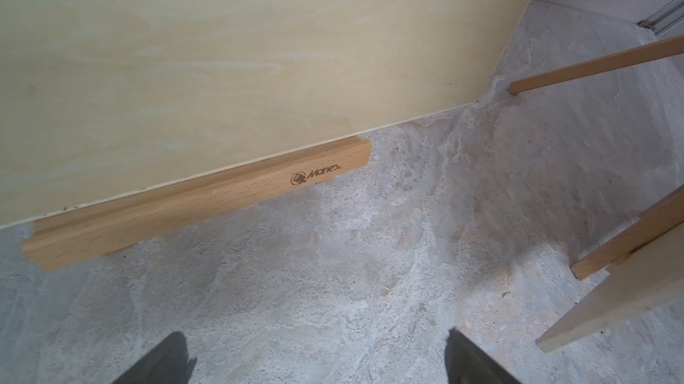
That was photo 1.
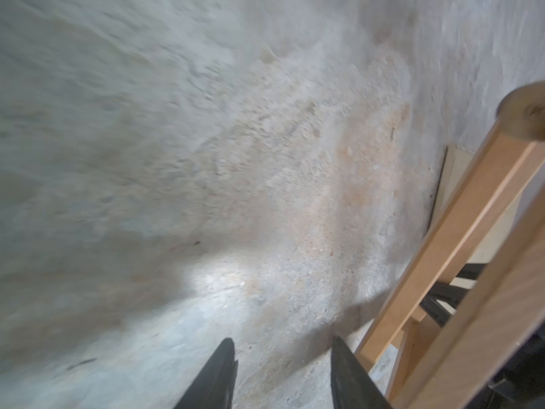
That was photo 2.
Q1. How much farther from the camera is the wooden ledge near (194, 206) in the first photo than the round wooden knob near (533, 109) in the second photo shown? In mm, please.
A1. 71 mm

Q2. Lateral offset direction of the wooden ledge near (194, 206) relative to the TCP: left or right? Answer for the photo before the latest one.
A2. left

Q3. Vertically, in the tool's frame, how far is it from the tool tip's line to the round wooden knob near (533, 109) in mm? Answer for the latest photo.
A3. up 82 mm

